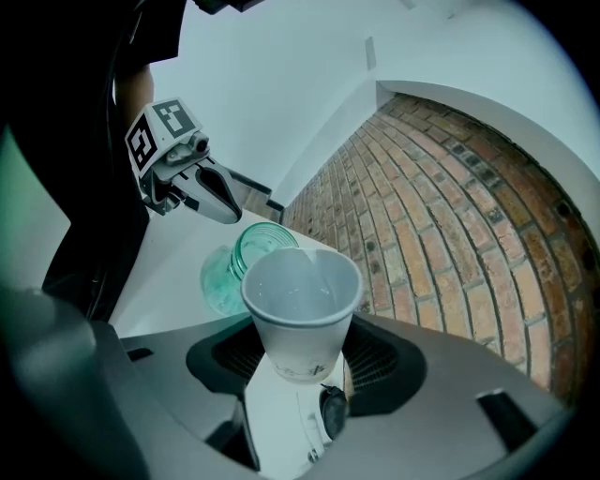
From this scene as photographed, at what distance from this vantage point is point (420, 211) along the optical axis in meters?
0.332

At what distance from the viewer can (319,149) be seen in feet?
3.285

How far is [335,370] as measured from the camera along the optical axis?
32.6 centimetres

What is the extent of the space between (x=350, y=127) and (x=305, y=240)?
935 mm

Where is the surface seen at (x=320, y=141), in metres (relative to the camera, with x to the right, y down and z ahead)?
(0.133, -0.791, 0.953)

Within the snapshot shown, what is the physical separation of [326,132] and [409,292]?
1126mm

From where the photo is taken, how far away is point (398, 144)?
18.22 inches

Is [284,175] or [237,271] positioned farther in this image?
[284,175]

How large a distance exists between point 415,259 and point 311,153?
42.94 inches

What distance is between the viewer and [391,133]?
51.6 cm

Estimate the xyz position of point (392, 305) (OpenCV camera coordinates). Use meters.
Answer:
(0.234, 0.163, 0.318)

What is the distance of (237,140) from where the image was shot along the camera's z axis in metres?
1.031

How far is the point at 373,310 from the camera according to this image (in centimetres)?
35.6

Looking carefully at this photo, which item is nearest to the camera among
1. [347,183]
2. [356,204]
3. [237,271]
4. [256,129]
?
[237,271]

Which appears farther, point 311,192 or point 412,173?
point 311,192

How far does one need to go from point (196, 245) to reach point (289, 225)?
962 mm

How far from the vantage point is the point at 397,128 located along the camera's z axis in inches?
19.30
